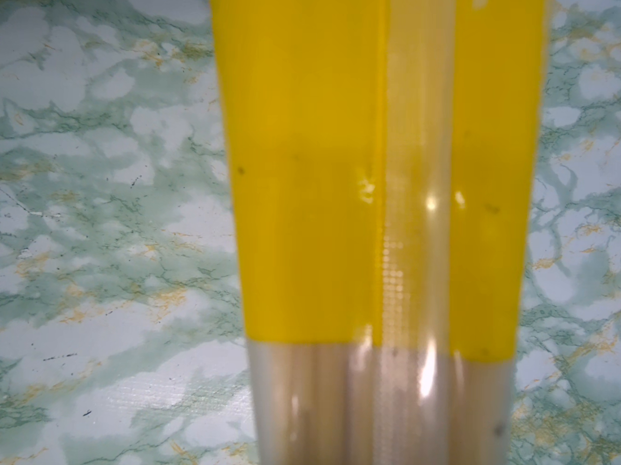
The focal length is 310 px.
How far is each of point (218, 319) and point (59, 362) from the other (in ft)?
0.453

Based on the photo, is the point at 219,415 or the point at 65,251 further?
the point at 65,251

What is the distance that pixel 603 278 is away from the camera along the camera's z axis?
300 mm

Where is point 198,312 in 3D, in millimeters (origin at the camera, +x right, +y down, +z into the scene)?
(-102, 71, 316)

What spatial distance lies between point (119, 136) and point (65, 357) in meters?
0.195

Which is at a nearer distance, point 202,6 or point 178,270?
point 178,270

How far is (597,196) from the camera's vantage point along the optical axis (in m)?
0.311

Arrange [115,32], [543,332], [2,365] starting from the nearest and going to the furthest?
[543,332] → [2,365] → [115,32]

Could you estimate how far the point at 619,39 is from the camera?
13.03 inches

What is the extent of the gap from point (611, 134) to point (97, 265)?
0.566 meters

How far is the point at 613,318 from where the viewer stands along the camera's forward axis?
11.60 inches

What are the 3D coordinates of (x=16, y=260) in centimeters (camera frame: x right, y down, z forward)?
(-25.8, 2.5, 33.0)

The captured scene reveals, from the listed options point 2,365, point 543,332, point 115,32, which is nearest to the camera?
point 543,332

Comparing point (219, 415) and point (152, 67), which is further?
point (152, 67)

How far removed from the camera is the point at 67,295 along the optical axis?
1.064ft

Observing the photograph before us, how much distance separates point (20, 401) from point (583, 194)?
587mm

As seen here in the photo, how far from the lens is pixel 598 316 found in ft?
0.969

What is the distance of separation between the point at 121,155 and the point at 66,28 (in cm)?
12.9

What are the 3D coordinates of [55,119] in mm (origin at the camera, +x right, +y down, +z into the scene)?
(-235, -99, 344)

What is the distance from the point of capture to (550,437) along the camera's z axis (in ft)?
0.927

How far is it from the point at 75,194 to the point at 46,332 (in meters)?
0.119

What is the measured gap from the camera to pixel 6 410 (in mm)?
315

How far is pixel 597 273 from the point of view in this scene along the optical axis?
0.988ft
